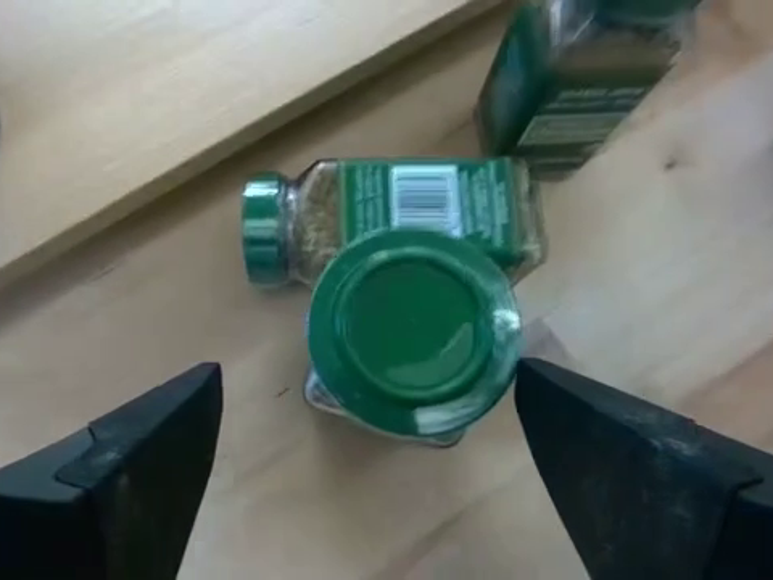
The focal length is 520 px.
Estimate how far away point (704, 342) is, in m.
0.209
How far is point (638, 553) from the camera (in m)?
0.071
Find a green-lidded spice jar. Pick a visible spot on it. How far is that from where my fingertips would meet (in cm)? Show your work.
Where the fingertips would meet: at (363, 385), depth ≈ 11.0 cm
Green-lidded spice jar: at (469, 198), depth ≈ 18.2 cm
Forward = object depth - fingertip depth = 18.2 - 11.0 = 7.2 cm
Right of the fingertips ≈ 4.4 cm
Down from the fingertips ≈ -5.2 cm
Distance = sqrt(forward^2 + right^2 + down^2) = sqrt(7.2^2 + 4.4^2 + (-5.2)^2) = 9.9 cm
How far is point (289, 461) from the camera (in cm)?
20.7
